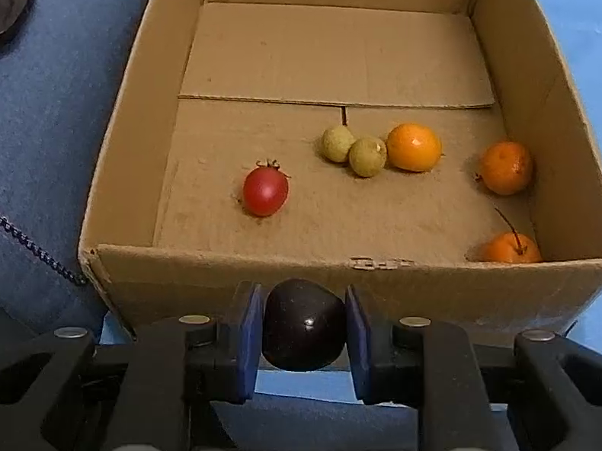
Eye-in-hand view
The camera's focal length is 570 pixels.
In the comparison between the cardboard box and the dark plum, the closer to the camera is the dark plum.
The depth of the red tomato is 0.379 meters.
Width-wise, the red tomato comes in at 0.032 meters.
